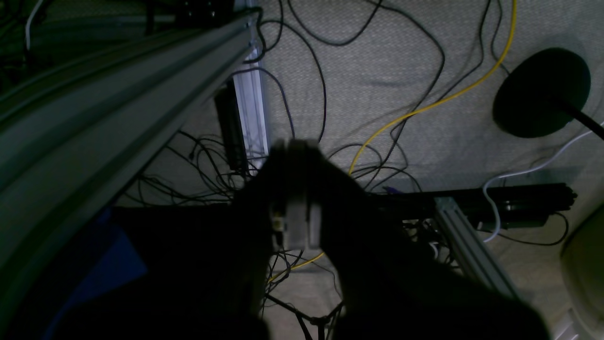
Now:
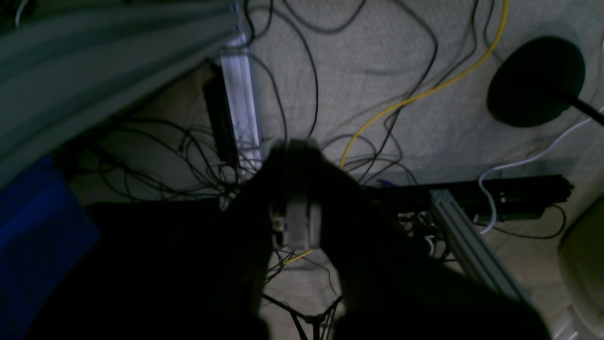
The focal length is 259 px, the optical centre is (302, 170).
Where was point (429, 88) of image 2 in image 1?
[435, 99]
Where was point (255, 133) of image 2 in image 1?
[265, 143]
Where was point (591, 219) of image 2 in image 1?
[594, 226]
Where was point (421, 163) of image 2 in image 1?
[426, 171]
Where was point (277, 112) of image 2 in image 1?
[285, 121]
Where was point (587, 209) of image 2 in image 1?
[590, 216]
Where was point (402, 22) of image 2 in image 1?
[410, 36]
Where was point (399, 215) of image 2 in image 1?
[404, 222]
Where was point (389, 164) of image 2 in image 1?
[394, 172]
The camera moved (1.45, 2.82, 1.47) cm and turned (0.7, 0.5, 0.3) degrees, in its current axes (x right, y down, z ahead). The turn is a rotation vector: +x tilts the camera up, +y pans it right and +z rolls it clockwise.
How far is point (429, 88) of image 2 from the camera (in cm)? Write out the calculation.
Match in image 1: (435, 99)
Lens distortion: small
Corrected for the turn = (435, 99) rotated by (-0.7, -0.5, -0.3) degrees = (431, 102)
Shift in y = 102 - 88 = 14 px
Pixels from centre = 102 - 170 = -68 px
Depth = (focal length * move down - pixels from centre * move ahead) / shift = (259 * 2.82 - (-68) * 1.47) / 14 = (730.38 - (-99.96)) / 14 = 830.34 / 14 = 59.3 cm
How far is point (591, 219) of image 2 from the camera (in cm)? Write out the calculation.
Match in image 1: (594, 226)
Lens distortion: too large to triangulate
Estimated depth: about 81.3 cm
